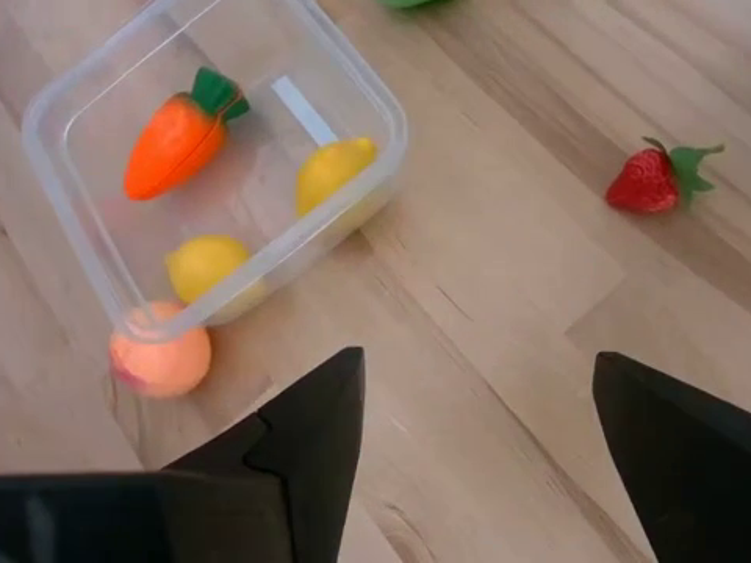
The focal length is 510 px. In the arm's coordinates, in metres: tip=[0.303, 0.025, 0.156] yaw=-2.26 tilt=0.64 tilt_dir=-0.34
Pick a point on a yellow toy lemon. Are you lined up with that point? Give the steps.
Yellow toy lemon: pixel (341, 157)
Where the gripper would land if lowered straight down: (524, 393)
Gap right in the picture ≈ -0.085 m
Gap up in the picture ≈ 0.118 m
Picture right, in the arm's axes = (cos(yaw), sin(yaw)) = (cos(-2.26), sin(-2.26)) = (-0.636, -0.772)
Picture up, in the arm's axes = (-sin(yaw), cos(yaw)) = (0.772, -0.636)
Move = gap right · picture right + gap up · picture up = -0.085 · (-0.636, -0.772) + 0.118 · (0.772, -0.636) = (0.145, -0.009) m
Goal = tip + move = (0.303, 0.025) + (0.145, -0.009) = (0.448, 0.016) m
Distance to move = √(0.145² + (-0.009)²) = 0.145 m
Lined up (within 0.02 m)? 0.145 ≥ 0.02, so no
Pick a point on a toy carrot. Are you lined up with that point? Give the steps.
Toy carrot: pixel (182, 139)
Where the gripper would land if lowered straight down: (524, 393)
Gap right in the picture ≈ -0.185 m
Gap up in the picture ≈ 0.141 m
Picture right, in the arm's axes = (cos(yaw), sin(yaw)) = (cos(-2.26), sin(-2.26)) = (-0.636, -0.772)
Picture up, in the arm's axes = (-sin(yaw), cos(yaw)) = (0.772, -0.636)
Move = gap right · picture right + gap up · picture up = -0.185 · (-0.636, -0.772) + 0.141 · (0.772, -0.636) = (0.227, 0.053) m
Goal = tip + move = (0.303, 0.025) + (0.227, 0.053) = (0.530, 0.078) m
Distance to move = √(0.227² + 0.053²) = 0.233 m
Lined up (within 0.02 m)? 0.233 ≥ 0.02, so no
